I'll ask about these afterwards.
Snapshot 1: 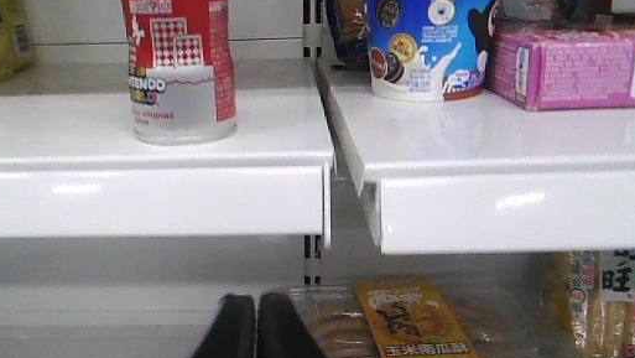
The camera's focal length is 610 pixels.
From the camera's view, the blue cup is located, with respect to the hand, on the right.
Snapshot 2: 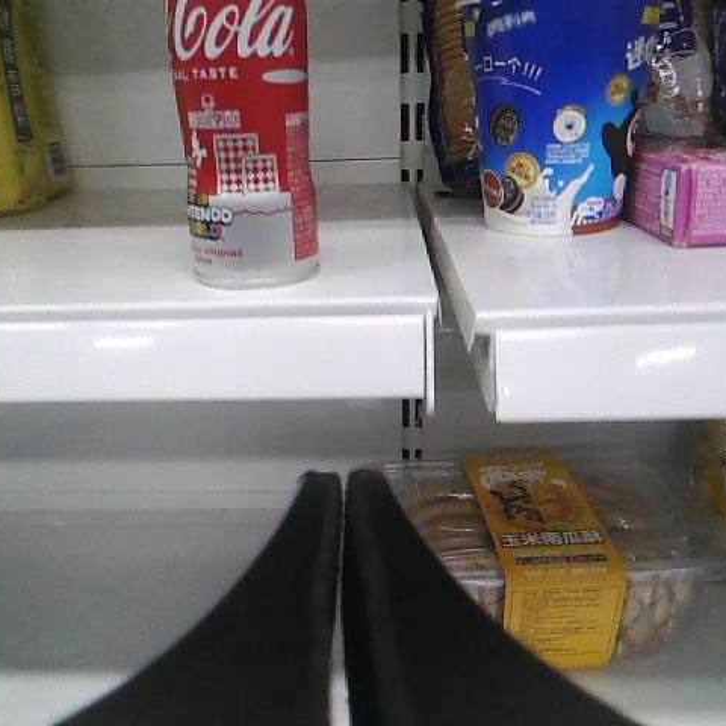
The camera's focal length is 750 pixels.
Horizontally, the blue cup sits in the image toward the right.
